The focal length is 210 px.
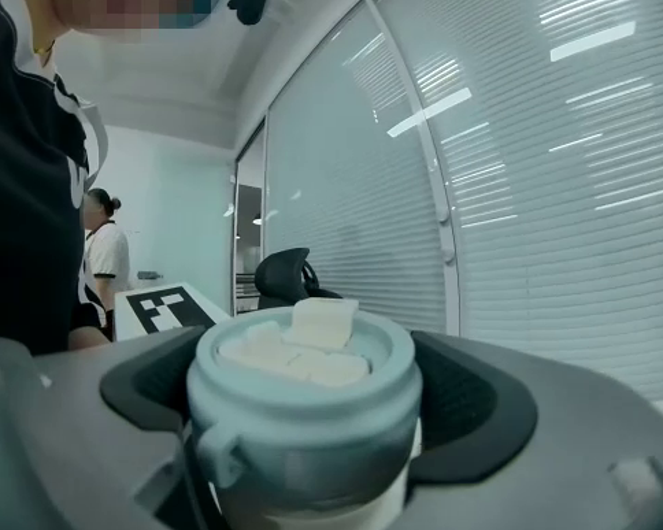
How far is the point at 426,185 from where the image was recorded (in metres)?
0.524

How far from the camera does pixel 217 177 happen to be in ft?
6.153

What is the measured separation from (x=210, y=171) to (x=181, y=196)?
0.413 metres

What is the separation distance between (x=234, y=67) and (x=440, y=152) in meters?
2.660

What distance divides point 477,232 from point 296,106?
117.1cm

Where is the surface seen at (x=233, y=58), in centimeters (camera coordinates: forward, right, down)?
(142.6, -100.7, -219.7)

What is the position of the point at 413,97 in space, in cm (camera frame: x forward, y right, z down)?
(50.5, 26.6, -50.3)

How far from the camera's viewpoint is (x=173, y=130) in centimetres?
155.0

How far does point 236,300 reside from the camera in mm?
2064

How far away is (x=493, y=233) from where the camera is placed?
41.4 cm

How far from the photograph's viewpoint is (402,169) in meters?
0.575

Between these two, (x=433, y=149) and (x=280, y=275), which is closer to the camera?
(x=433, y=149)

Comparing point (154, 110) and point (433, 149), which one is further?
point (154, 110)

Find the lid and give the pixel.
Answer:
(299, 366)

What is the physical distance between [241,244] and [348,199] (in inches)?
64.76

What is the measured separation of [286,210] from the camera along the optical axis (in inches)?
42.62

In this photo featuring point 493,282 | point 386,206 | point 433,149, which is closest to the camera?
point 493,282

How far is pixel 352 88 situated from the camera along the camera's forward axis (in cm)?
68.6
